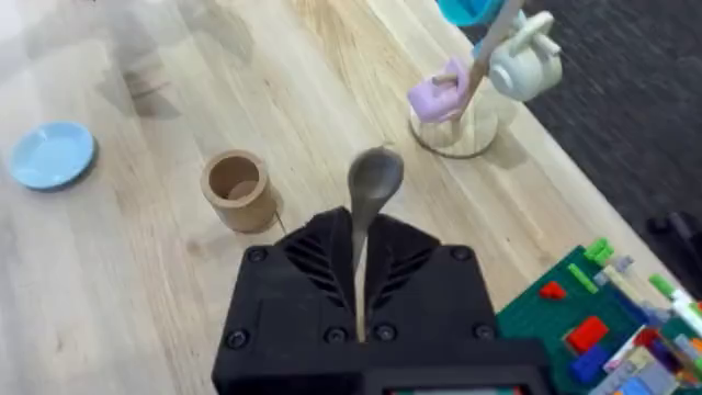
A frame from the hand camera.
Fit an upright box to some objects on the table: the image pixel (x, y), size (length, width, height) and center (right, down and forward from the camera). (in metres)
brown cylindrical cup: [236, 183]; [0.064, 0.055, 0.057]; [-0.102, -0.002, 0.380] m

